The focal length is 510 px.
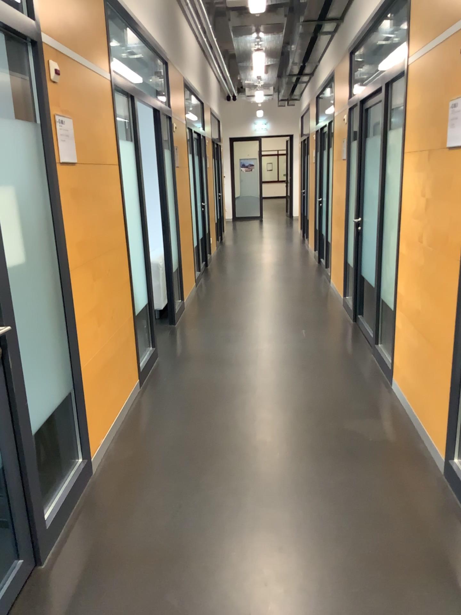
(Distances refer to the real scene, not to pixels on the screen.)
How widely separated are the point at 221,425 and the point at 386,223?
187cm

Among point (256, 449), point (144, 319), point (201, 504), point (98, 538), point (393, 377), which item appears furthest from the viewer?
point (144, 319)

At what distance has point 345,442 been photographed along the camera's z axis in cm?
288

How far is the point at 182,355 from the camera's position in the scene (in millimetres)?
4363

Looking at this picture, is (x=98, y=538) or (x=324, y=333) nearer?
(x=98, y=538)

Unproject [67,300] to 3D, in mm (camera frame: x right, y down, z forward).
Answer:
(-760, -2, 2383)

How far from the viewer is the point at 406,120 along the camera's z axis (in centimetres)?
276

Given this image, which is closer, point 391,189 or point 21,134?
point 21,134

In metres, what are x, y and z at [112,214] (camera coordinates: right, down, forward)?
(-0.70, -0.52, 3.07)

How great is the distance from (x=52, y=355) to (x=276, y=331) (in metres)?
2.86

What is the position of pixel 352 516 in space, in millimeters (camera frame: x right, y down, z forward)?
(551, 963, 2270)

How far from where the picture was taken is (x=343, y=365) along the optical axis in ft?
13.1

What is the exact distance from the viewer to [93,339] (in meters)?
2.75

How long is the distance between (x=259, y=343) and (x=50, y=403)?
2.54m

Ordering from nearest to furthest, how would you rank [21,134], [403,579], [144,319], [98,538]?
[403,579] < [21,134] < [98,538] < [144,319]

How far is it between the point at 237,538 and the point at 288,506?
1.01ft

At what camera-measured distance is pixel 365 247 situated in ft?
14.0

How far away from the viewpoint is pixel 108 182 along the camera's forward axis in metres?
2.97

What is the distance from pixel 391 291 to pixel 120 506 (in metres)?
2.32

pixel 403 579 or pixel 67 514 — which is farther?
pixel 67 514

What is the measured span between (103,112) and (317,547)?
2.45 m

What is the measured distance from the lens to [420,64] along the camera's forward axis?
8.43 ft

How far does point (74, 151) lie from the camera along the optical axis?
2.62 meters
